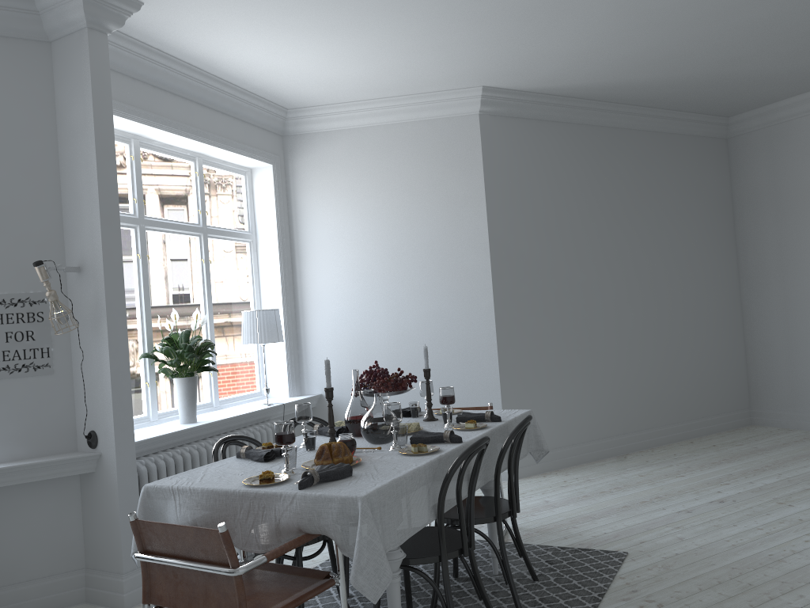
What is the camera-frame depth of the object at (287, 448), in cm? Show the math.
Edge pixels: (283, 420), (286, 473)
Actual size parallel to the image plane ≈ 21.6 cm
Apparent size = sqrt((286 - 283)^2 + (473 - 420)^2) = 53 px
Focal length ≈ 700 px
Depth = focal length * actual size / apparent size = 700 * 21.6 / 53 = 285.3 cm
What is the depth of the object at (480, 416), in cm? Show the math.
Edge pixels: (455, 417), (500, 416)
Actual size parallel to the image plane ≈ 25.1 cm
Apparent size = sqrt((500 - 455)^2 + (417 - 416)^2) = 45 px
Depth = focal length * actual size / apparent size = 700 * 25.1 / 45 = 390.4 cm
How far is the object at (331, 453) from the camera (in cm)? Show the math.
Edge pixels: (314, 458), (352, 457)
Actual size parallel to the image plane ≈ 16.0 cm
Apparent size = sqrt((352 - 314)^2 + (458 - 457)^2) = 38 px
Depth = focal length * actual size / apparent size = 700 * 16.0 / 38 = 294.7 cm
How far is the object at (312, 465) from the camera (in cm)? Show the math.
Edge pixels: (301, 465), (361, 460)
Actual size parallel to the image plane ≈ 25.6 cm
Apparent size = sqrt((361 - 301)^2 + (465 - 460)^2) = 60 px
Depth = focal length * actual size / apparent size = 700 * 25.6 / 60 = 298.7 cm
